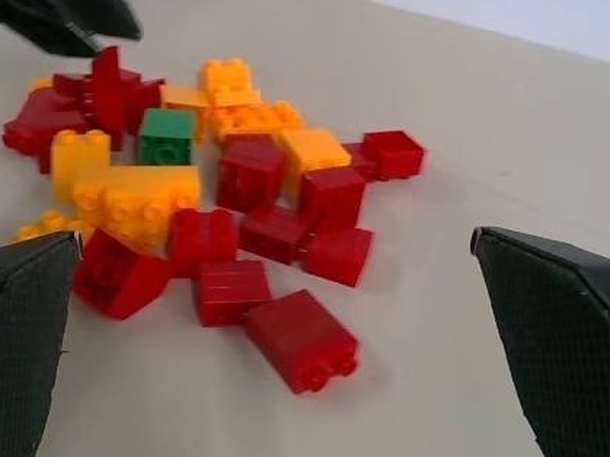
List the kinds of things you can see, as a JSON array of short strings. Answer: ["red toy bricks", "yellow-orange toy bricks", "green toy brick", "black gripper fingers", "pale surface"]
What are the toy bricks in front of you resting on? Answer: A pale, plain surface
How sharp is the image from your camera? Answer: The image is rather soft and slightly blurry.
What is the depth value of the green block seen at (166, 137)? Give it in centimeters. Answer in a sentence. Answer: The green block seen at (166, 137) appears at a camera distance of 32.2 centimeters.
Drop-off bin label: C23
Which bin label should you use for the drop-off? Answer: The drop-off bin label is C23.
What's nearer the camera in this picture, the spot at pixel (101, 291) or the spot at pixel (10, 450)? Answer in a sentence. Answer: Measured from the camera, the closer of the spot at pixel (101, 291) and the spot at pixel (10, 450) is the spot at pixel (10, 450).
